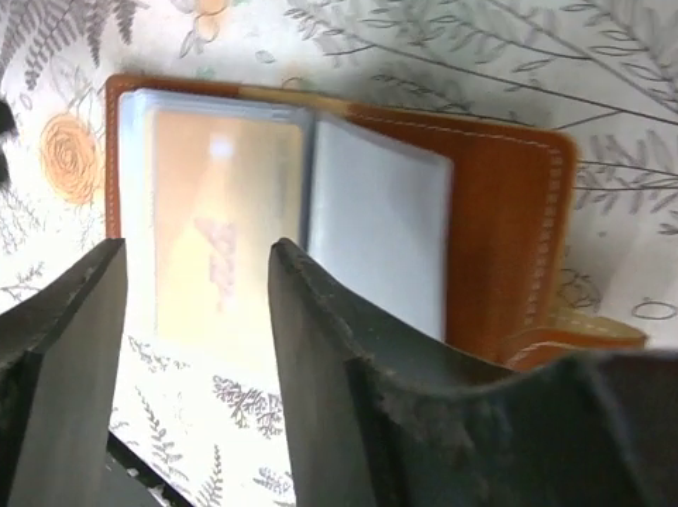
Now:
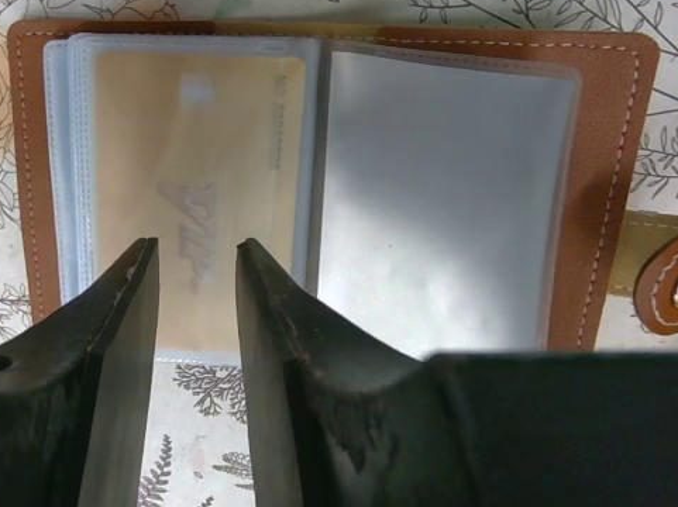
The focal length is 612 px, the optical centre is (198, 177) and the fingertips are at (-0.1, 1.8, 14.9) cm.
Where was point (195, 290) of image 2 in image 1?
[221, 311]
